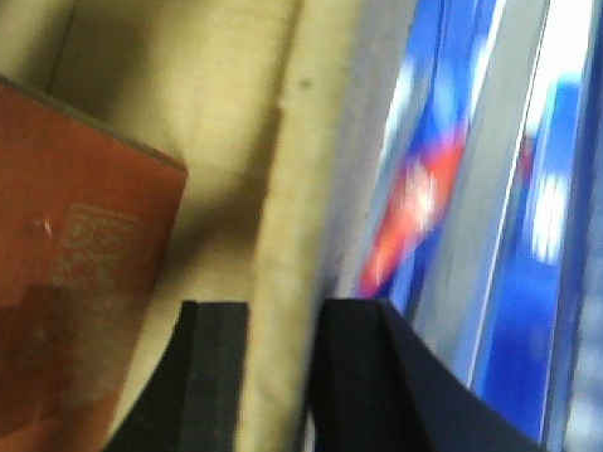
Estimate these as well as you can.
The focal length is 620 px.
- Which is at a greater distance from the camera, pixel x=115, y=139 or pixel x=268, y=220?
- pixel x=115, y=139
- which is nearer, pixel x=339, y=267 or pixel x=102, y=248
- pixel x=339, y=267
- Depth reading at pixel x=8, y=164, in centimeters?
- 14.3 cm
- Tell me the distance from the camera to pixel x=184, y=132. Answer in centimeters.
- 25.2 cm
